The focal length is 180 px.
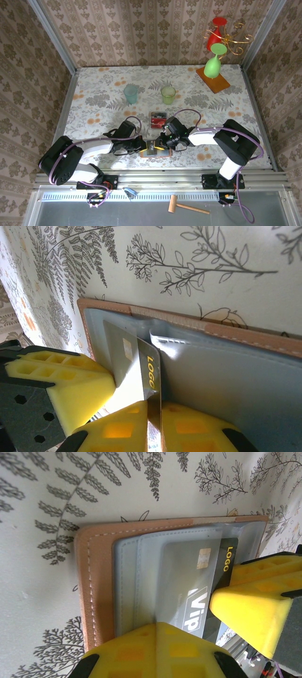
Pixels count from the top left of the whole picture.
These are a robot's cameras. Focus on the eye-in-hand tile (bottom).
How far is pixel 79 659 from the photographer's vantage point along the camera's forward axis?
80mm

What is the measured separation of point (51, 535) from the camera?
5.5cm

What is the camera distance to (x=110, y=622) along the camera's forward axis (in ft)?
0.255

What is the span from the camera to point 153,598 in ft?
0.285

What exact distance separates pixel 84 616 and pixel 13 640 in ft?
0.073

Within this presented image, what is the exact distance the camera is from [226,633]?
0.213 metres

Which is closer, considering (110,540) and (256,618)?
(110,540)

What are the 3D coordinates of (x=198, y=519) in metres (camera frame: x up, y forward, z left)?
(0.023, 0.095, -0.024)

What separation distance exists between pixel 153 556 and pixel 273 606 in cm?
6.2

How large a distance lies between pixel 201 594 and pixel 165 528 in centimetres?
5.1

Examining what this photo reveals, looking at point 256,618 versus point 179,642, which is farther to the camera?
point 256,618

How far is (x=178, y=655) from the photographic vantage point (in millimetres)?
64

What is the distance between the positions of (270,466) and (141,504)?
0.121 m

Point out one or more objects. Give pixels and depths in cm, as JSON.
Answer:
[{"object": "dark credit card", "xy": [201, 593], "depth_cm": 11.0}, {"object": "holder", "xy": [95, 584], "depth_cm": 6.7}]

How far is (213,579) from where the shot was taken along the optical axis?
4.44 inches

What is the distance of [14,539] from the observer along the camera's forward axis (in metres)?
0.049

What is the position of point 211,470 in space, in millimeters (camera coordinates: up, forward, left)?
(48, 92, -30)

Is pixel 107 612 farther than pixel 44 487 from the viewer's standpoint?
Yes
